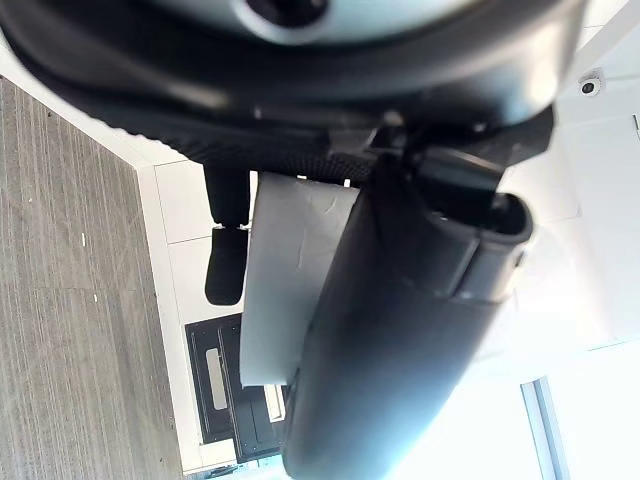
Checking the surface at (427, 393) against the surface at (288, 279), the farther from the camera turns out to be the surface at (288, 279).
The z-distance from the camera to the surface at (371, 190) is 6 centimeters.
The surface at (476, 48) lies at roughly 4 centimeters from the camera.
From the viewpoint of this photo, the surface at (239, 180) is 12 centimeters away.
The z-distance from the camera to the surface at (246, 370) is 10 centimeters.
The distance from the surface at (239, 180) to the surface at (371, 190) is 8 centimeters.
The depth at the surface at (508, 112) is 5 centimeters.
